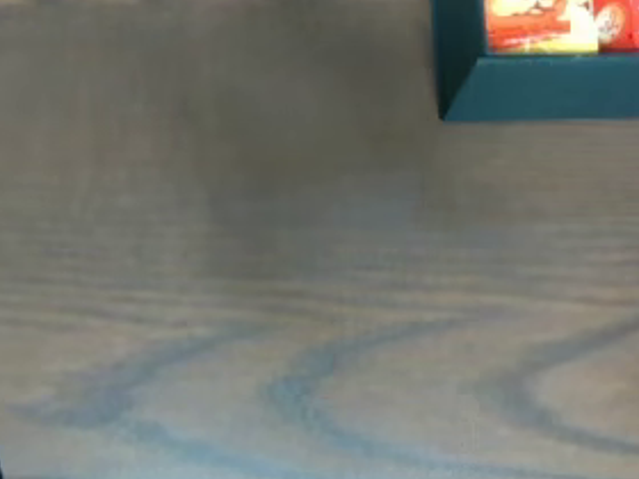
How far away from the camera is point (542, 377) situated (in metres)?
0.376

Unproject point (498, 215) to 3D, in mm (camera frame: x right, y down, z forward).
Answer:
(96, -13, 393)

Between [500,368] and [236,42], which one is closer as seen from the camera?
[500,368]

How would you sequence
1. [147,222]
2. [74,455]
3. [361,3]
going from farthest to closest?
[361,3], [147,222], [74,455]

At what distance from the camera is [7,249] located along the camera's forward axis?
1.241 feet

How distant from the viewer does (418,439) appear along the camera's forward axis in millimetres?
367

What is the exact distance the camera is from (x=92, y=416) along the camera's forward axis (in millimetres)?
363

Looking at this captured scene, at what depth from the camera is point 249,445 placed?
36.4 centimetres

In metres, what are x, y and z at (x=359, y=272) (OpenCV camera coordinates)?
(0.021, 0.017, 0.383)

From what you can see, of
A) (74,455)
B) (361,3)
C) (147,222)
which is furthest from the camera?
(361,3)

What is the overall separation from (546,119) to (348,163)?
11.3cm

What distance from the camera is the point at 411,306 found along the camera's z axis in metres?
0.381

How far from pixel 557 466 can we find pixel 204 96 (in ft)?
0.866

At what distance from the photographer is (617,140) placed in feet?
1.327

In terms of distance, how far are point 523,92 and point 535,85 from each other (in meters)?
0.010

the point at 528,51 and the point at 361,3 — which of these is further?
the point at 361,3

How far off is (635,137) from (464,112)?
10.1cm

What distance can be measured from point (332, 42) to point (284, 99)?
0.043 m

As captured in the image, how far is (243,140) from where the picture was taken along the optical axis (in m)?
0.395

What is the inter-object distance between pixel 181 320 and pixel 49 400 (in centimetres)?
7.3

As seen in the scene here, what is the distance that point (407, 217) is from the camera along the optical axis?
0.390 metres

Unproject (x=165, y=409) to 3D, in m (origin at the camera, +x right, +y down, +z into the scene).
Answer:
(-0.075, 0.083, 0.365)

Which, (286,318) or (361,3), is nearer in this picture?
(286,318)
